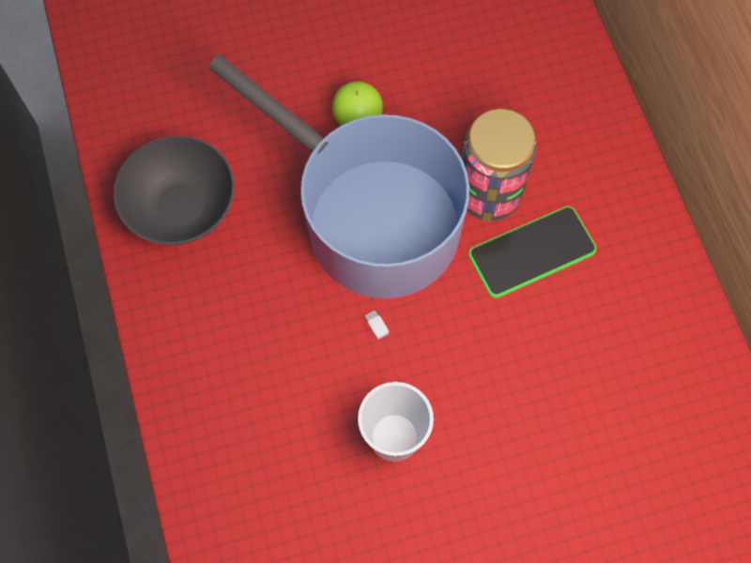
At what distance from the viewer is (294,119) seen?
1.276 meters

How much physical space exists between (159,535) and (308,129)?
3.656 feet

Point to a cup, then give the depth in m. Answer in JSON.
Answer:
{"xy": [395, 420], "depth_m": 1.262}

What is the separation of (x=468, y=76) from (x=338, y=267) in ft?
1.173

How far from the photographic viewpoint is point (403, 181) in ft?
4.517

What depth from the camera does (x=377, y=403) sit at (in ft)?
3.985

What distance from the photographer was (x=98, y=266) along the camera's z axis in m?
2.289

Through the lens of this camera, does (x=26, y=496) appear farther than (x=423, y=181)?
Yes

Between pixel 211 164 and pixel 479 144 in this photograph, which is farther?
pixel 211 164

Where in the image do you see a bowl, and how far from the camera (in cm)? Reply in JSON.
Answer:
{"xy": [174, 190], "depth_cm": 137.3}

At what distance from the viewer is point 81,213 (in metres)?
2.335

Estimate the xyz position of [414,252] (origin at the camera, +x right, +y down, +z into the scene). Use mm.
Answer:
(50, -36, 1340)

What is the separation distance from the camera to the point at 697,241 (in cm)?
134.9

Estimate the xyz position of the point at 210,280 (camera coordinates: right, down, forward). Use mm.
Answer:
(-209, -2, 1332)

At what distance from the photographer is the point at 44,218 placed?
218.0 centimetres

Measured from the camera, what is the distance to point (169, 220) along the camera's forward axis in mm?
1358

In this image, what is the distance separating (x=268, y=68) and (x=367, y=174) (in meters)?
0.214

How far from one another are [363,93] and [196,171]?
240mm

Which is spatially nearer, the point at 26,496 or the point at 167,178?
the point at 167,178
